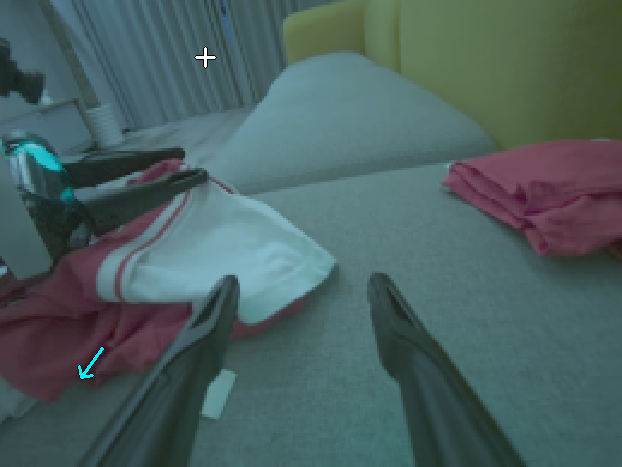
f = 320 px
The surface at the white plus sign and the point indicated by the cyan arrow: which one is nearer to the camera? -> The point indicated by the cyan arrow.
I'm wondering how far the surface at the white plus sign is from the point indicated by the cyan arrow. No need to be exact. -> 3.79 m.
